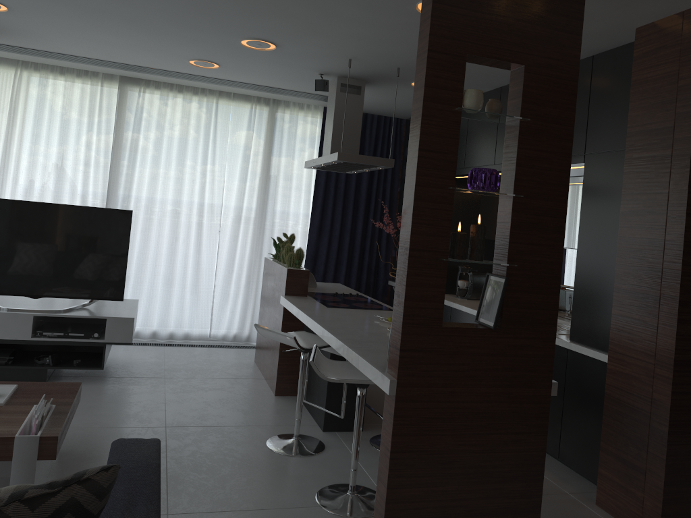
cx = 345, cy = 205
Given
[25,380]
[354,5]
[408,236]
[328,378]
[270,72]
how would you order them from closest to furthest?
[408,236] < [328,378] < [354,5] < [25,380] < [270,72]

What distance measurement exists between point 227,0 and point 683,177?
8.41 feet

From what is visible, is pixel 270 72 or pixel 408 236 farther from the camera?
pixel 270 72

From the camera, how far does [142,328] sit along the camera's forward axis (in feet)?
19.3

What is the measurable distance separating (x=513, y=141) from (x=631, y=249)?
3.47 feet

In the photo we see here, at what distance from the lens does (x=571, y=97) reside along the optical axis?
2.60 m

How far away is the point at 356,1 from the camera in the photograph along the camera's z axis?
127 inches

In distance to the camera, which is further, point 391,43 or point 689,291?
point 391,43

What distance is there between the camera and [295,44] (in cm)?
414

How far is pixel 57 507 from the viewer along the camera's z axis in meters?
1.40

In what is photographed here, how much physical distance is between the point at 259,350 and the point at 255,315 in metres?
0.96

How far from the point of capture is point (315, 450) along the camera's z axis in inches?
137

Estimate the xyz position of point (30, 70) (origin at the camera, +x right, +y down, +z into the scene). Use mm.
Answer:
(-2960, -1270, 5592)

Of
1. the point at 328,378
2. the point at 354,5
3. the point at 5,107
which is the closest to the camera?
the point at 328,378

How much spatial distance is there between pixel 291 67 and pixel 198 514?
327cm

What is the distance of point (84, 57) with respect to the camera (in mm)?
5122

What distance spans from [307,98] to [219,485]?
3.89 m

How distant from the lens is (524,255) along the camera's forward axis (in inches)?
99.7

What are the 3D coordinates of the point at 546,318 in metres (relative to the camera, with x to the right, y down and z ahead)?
(0.86, 0.49, 2.57)

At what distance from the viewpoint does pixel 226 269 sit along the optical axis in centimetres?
613

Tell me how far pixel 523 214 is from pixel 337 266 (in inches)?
160

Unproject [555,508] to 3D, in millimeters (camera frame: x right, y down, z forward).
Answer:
(1078, 1555, 3058)

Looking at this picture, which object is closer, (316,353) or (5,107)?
(316,353)
